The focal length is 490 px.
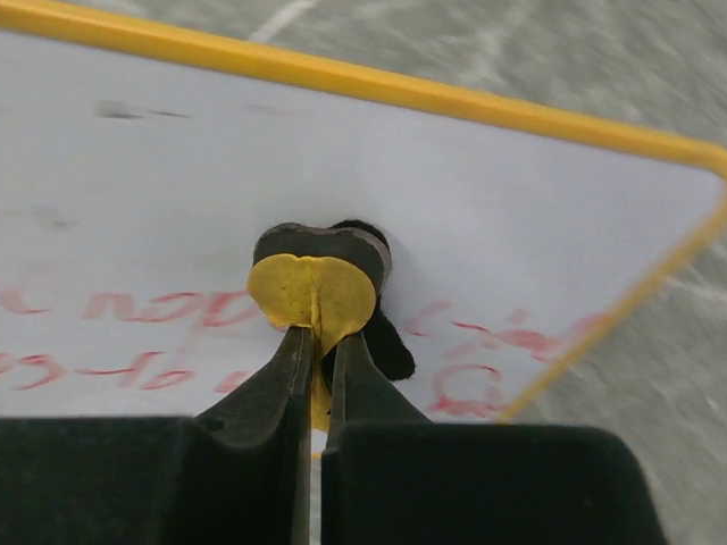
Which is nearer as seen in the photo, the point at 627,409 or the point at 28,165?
the point at 28,165

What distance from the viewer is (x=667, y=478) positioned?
308mm

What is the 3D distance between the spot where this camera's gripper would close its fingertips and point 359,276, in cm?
3.0

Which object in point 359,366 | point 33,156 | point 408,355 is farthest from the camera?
point 408,355

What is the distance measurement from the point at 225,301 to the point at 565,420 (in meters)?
0.227

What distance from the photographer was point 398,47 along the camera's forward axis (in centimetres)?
26.8

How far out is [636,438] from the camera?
0.303 metres

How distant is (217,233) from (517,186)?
87 millimetres

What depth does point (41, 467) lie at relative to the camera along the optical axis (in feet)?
0.100

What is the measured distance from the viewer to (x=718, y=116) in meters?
0.298

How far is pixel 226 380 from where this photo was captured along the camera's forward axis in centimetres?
18.7

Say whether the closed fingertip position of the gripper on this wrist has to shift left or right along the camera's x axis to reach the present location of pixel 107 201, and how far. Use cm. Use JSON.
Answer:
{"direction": "left", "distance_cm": 6.1}

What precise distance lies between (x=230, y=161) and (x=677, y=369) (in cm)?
30.0

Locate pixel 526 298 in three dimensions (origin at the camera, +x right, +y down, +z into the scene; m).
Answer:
(0.054, 0.009, 0.167)

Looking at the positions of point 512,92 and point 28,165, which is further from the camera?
point 512,92

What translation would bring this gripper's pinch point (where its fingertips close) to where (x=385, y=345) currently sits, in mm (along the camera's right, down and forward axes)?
(17, 5, 6)

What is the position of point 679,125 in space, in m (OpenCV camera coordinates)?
(0.187, -0.087, 0.295)

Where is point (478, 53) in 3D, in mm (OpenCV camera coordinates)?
(64, -122, 275)

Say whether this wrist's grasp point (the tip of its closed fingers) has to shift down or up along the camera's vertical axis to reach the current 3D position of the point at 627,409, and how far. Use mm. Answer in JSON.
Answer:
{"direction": "down", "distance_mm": 65}

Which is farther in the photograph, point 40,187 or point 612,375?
point 612,375

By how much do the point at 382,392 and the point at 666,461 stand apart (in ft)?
0.985

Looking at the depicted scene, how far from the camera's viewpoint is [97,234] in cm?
14.2

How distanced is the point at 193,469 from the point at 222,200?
111 millimetres

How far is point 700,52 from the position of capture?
0.294 m

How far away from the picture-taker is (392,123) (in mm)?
126

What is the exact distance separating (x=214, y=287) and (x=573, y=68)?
0.242 metres

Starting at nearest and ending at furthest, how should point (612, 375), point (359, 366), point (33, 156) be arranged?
1. point (359, 366)
2. point (33, 156)
3. point (612, 375)
